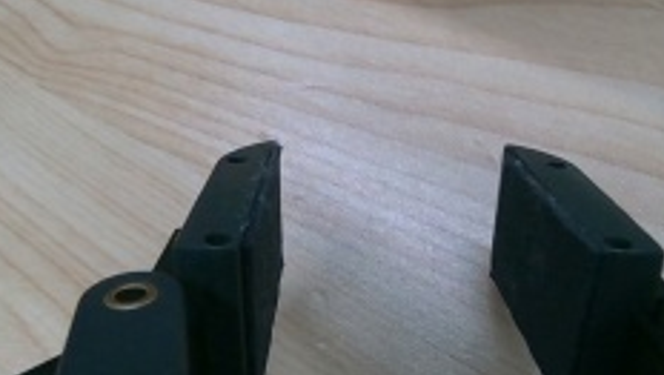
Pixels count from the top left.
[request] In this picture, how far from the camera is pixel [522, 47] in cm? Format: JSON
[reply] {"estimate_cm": 13.7}
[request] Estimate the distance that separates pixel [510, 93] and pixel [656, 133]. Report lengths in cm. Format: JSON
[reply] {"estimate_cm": 3.0}
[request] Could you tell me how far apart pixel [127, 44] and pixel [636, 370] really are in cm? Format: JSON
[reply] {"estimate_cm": 12.9}
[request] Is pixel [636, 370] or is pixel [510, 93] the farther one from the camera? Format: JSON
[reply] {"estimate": "pixel [510, 93]"}
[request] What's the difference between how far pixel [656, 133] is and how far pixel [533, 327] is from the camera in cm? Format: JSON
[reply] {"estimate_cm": 3.7}
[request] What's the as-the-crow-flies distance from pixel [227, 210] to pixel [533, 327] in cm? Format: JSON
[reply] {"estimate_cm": 4.4}
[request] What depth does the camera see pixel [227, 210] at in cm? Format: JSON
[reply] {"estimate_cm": 7.9}
